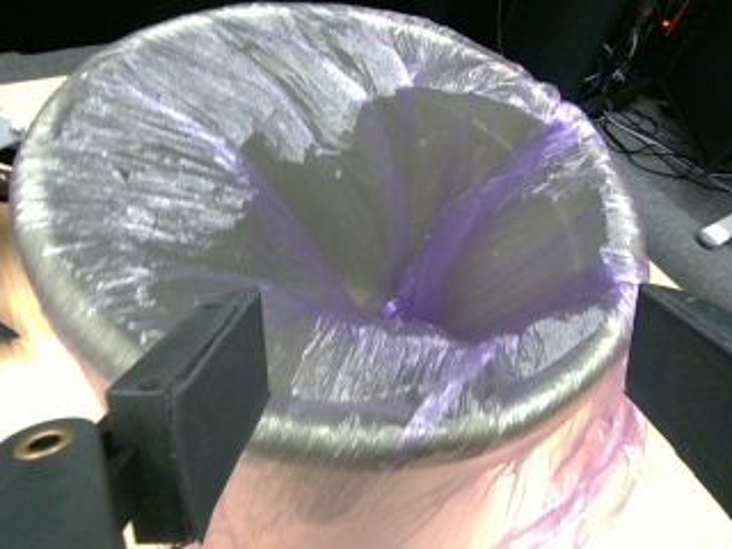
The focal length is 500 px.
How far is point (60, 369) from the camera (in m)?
0.305
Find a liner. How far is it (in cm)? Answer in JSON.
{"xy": [266, 149], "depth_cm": 20.5}
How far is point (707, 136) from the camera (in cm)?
161.5
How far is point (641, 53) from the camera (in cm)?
181.7
